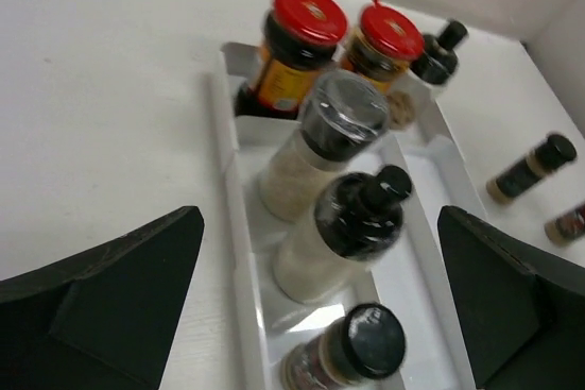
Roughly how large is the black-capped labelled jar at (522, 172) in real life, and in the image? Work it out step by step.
Real span: about 11.1 cm
Edges: (489, 195), (570, 141)
Span in pixels = sqrt((570 - 489)^2 + (195 - 141)^2) = 97 px
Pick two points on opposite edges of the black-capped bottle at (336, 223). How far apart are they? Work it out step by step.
Real span: about 5.4 cm
Edges: (315, 202), (374, 261)
Span in pixels = sqrt((374 - 315)^2 + (261 - 202)^2) = 83 px
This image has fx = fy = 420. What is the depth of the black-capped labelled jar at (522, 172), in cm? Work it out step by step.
Distance = focal length * real span / span in pixels = 420 * 11.1 / 97 = 48.1 cm
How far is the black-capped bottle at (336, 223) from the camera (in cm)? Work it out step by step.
Distance = focal length * real span / span in pixels = 420 * 5.4 / 83 = 27.3 cm
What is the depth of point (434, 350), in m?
0.363
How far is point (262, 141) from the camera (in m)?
0.398
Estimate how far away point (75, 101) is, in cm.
35.0
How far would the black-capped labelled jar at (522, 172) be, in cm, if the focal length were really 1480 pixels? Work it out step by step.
Distance = focal length * real span / span in pixels = 1480 * 11.1 / 97 = 169.4 cm
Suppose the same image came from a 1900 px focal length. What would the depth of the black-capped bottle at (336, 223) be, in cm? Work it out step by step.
Distance = focal length * real span / span in pixels = 1900 * 5.4 / 83 = 123.6 cm
